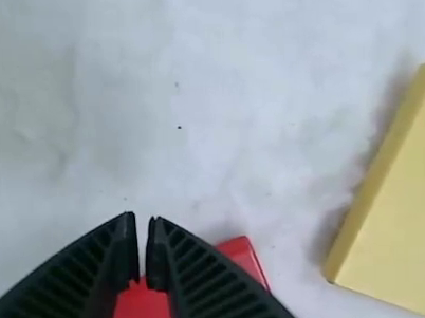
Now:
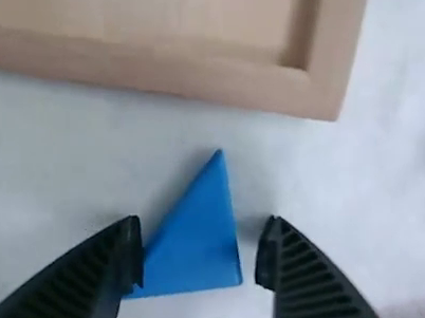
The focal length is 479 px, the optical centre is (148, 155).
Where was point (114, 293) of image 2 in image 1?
on the gripper
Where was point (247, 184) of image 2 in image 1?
out of view
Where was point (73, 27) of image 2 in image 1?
out of view
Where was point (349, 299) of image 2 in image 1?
on the gripper
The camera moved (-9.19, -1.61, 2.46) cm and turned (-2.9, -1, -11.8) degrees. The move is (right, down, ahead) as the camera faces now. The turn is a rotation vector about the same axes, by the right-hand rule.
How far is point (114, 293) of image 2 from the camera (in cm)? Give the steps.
Match in image 1: it moves with the camera, so can't triangulate
Estimated depth ≈ 11.1 cm
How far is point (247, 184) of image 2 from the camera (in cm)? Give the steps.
Match in image 1: out of view, so can't triangulate
Estimated depth ≈ 12.5 cm
